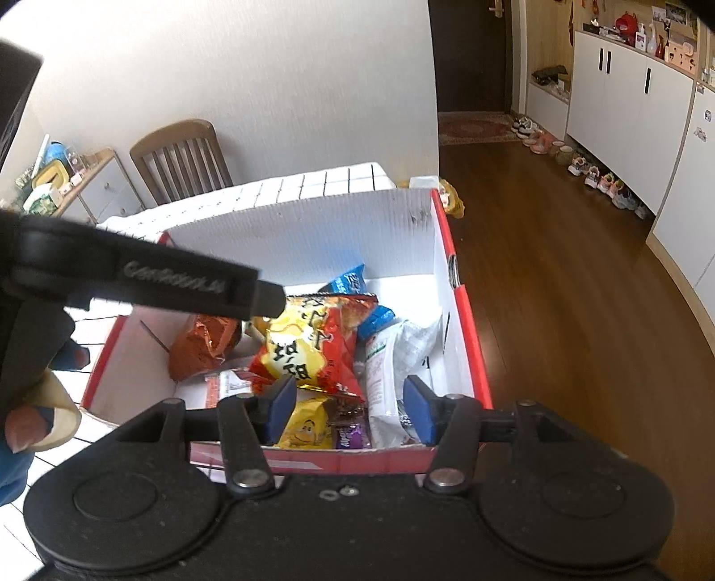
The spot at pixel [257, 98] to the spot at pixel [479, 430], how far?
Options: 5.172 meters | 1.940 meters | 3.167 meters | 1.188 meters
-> 1.188 meters
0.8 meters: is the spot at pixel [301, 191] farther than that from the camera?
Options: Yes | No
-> No
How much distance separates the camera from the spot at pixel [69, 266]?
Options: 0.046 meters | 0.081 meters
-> 0.081 meters
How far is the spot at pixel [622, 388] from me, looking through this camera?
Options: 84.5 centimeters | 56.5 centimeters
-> 84.5 centimeters
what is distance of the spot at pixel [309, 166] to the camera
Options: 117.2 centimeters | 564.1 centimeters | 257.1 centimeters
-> 117.2 centimeters
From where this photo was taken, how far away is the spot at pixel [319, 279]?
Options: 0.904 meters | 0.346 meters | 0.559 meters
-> 0.346 meters
